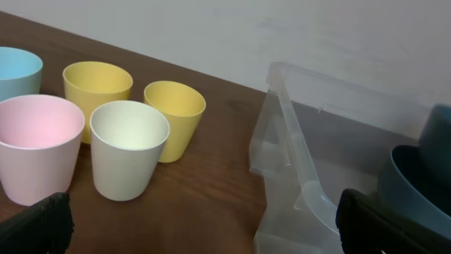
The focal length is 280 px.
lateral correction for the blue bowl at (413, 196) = Right by 24 centimetres.
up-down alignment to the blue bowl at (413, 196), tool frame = Down by 15 centimetres.
